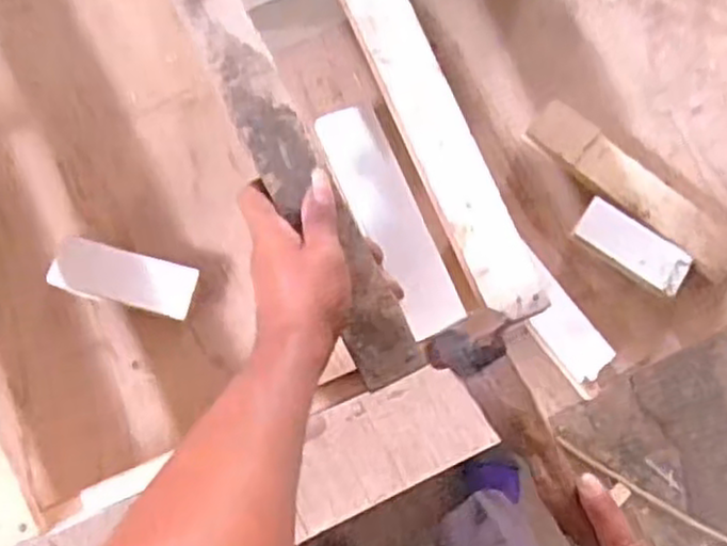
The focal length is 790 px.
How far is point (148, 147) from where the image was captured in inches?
25.55

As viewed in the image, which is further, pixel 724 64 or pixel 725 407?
pixel 725 407

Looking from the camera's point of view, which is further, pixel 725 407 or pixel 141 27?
pixel 725 407

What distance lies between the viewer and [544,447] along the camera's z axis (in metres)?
0.448

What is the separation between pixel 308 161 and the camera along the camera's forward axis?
552mm

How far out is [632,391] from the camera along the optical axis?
4.651 feet

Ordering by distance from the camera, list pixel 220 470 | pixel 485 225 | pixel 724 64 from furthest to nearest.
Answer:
pixel 724 64 → pixel 485 225 → pixel 220 470

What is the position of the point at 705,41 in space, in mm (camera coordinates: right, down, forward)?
(303, -206, 680)

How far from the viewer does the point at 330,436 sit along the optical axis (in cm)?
60.1

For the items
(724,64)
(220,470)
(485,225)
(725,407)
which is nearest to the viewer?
(220,470)

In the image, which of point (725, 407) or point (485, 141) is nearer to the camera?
point (485, 141)

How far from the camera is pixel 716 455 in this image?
4.493ft

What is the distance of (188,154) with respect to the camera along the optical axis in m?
0.651

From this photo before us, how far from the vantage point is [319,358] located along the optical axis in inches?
19.58

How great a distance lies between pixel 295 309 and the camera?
1.628 ft

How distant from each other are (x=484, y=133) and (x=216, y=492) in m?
0.409

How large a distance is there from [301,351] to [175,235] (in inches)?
7.94

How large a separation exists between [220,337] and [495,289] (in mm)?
223

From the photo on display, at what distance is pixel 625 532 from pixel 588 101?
1.282 feet

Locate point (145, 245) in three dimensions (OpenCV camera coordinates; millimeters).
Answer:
(-170, -21, 632)

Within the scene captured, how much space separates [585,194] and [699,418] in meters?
0.920

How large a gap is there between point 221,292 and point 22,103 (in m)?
0.217

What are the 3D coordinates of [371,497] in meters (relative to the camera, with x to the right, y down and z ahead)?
(0.006, 0.173, 0.600)
